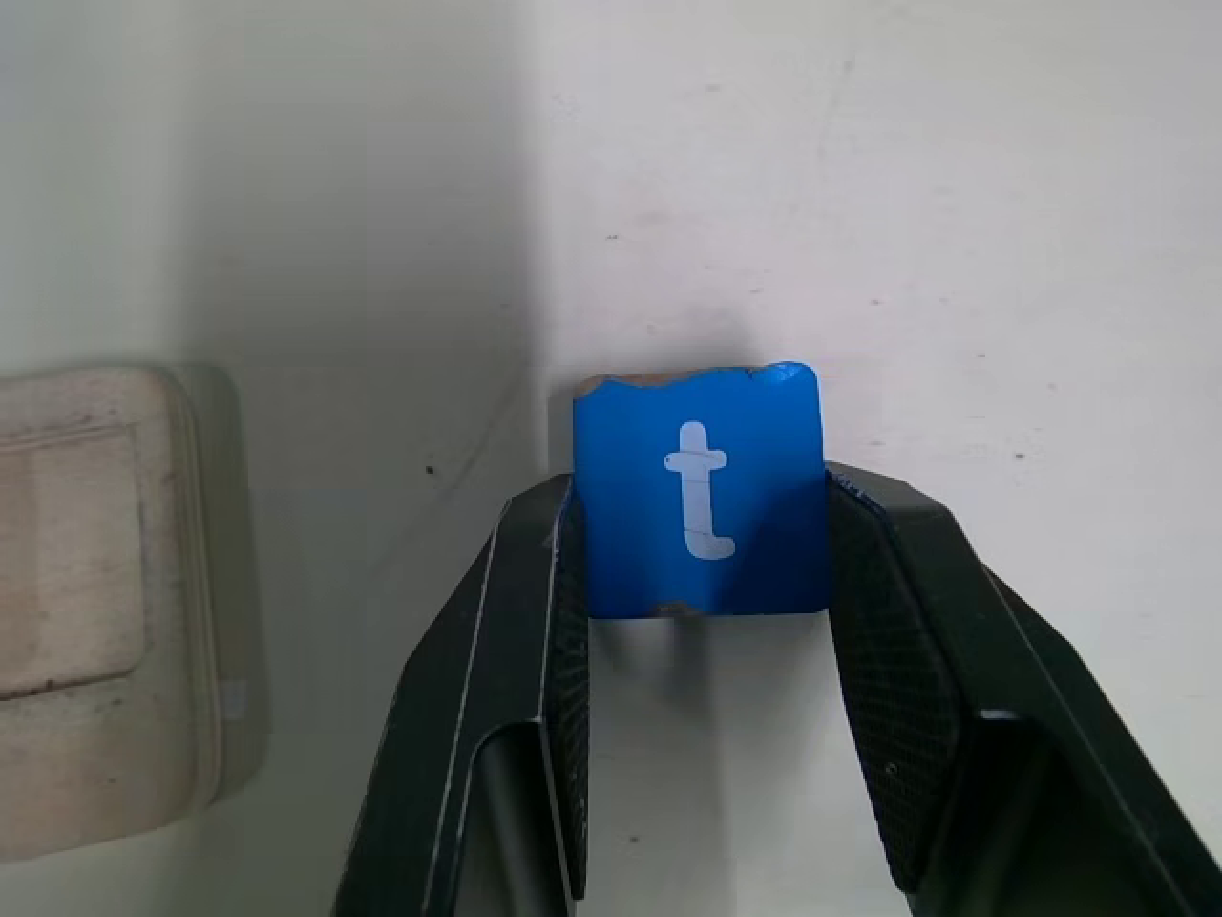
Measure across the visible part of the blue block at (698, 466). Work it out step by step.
Real size ≈ 3.1 cm
Opposite edges: (693, 375), (708, 611)
Size in pixels = √((708 − 693)² + (611 − 375)²) = 236 px
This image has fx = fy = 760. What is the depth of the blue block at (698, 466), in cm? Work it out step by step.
Distance from the camera = focal length × real size / size in pixels = 760 × 3.1 / 236 = 10.0 cm
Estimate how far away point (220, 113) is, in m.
0.125
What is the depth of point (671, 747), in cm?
10.2
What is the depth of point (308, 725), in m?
0.103
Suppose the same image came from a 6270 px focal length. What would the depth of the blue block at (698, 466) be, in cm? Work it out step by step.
Distance from the camera = focal length × real size / size in pixels = 6270 × 3.1 / 236 = 82.4 cm
